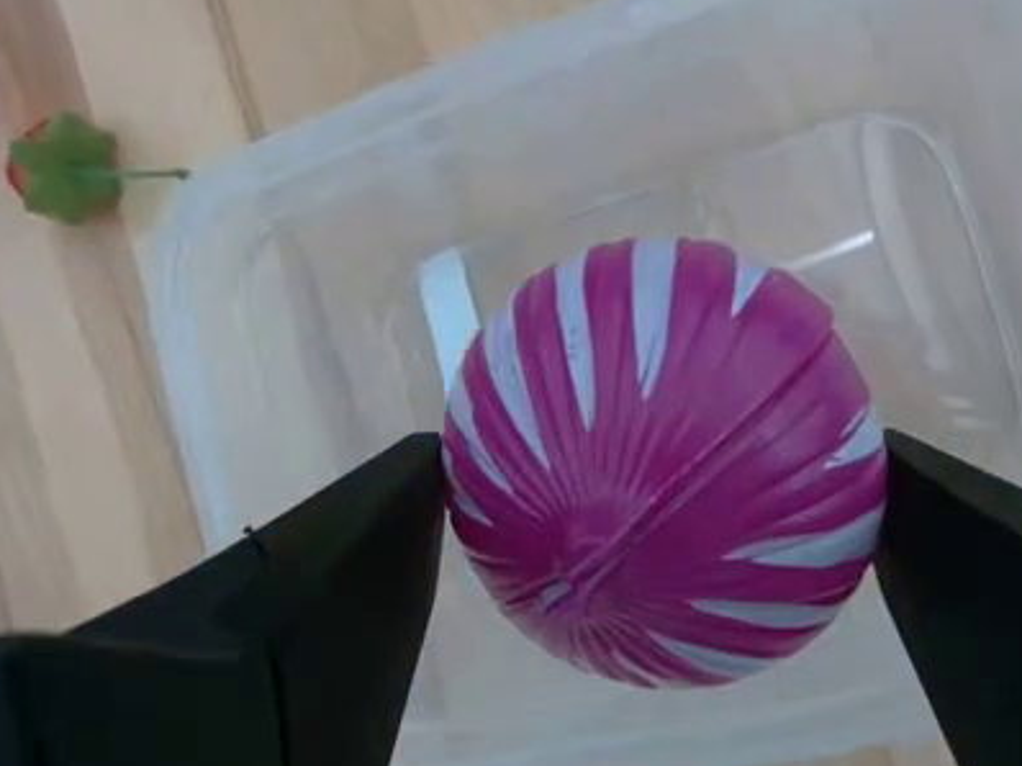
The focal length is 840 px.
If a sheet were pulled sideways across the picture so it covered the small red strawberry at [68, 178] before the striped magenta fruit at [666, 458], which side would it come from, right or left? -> left
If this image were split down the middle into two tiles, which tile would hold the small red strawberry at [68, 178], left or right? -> left
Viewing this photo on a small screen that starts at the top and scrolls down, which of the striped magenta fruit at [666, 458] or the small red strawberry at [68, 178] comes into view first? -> the small red strawberry
